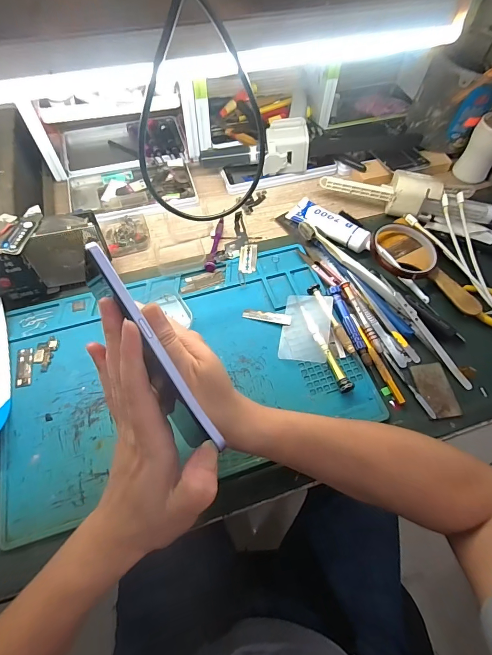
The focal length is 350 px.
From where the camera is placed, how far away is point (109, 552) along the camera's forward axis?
9.47 inches

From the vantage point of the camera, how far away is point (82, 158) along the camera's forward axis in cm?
53.5

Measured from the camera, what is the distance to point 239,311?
422 mm

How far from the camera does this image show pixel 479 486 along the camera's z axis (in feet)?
0.91

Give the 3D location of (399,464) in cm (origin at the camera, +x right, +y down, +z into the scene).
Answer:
(12.1, 10.8, 27.8)

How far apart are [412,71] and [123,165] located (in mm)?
533

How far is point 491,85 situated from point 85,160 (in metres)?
0.58

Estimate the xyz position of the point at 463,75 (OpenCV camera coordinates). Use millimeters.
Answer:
(286, -331, 461)

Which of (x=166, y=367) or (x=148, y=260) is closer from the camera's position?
(x=166, y=367)

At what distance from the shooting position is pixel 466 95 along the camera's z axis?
478 mm

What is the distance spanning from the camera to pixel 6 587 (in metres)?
0.29

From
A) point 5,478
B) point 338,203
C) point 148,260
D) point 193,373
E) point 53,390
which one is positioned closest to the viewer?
point 193,373

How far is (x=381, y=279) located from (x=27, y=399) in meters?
0.42

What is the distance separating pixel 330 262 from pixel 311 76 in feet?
1.07

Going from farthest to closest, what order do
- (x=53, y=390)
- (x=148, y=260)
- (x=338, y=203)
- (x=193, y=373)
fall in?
(x=338, y=203)
(x=148, y=260)
(x=53, y=390)
(x=193, y=373)

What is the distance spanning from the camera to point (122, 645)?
1.599 feet

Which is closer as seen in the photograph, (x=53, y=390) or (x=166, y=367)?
(x=166, y=367)

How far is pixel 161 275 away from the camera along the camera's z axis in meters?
0.44

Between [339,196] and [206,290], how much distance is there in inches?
10.23

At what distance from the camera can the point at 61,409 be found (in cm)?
36.1

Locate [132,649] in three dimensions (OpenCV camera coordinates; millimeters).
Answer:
(-154, 438, 477)

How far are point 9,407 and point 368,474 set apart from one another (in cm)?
35.2

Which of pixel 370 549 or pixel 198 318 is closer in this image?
pixel 198 318
